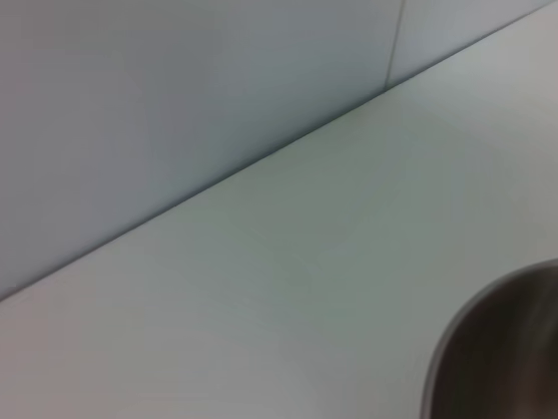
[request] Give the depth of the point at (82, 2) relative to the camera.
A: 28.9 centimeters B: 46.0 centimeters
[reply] A
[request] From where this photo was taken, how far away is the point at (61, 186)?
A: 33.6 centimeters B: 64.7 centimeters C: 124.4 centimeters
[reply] A
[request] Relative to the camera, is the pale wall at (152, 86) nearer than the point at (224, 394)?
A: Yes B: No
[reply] B
